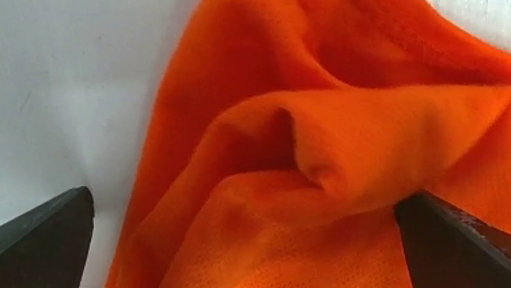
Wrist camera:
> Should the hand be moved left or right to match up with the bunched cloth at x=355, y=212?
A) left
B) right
B
